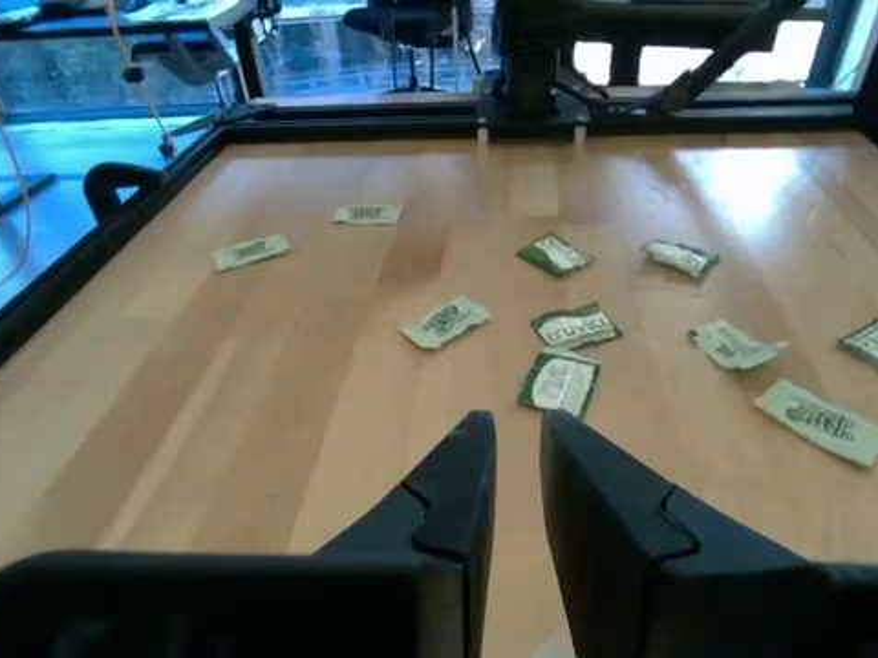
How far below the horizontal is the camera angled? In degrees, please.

37

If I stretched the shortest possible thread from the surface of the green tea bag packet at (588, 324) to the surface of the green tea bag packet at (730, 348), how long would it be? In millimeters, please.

43

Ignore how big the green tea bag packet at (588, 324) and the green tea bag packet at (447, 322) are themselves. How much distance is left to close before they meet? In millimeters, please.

29

